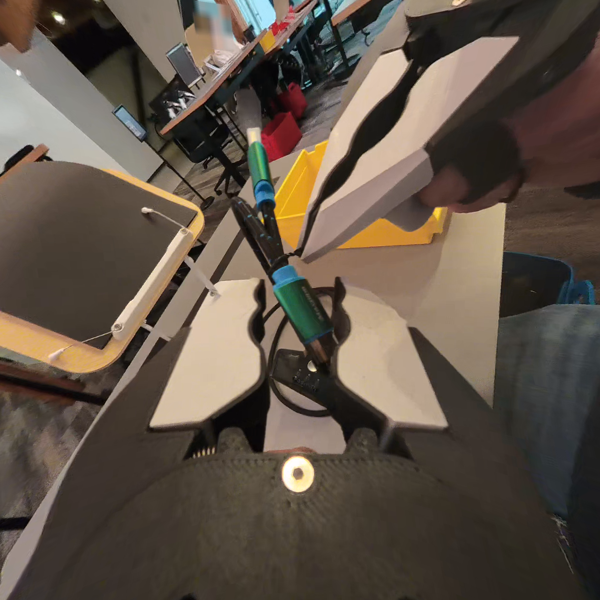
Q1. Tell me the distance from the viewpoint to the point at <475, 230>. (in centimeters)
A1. Estimated at 35.0 centimeters.

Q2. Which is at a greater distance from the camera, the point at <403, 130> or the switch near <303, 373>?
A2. The switch near <303, 373>, by depth.

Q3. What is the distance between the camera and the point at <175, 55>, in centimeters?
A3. About 262.0 centimeters.

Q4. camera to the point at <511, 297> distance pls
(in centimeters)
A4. That's 72.0 centimeters.

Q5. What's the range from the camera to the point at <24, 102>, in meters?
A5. Maybe 3.221 meters.

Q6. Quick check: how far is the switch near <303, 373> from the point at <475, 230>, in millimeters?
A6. roughly 307 millimeters

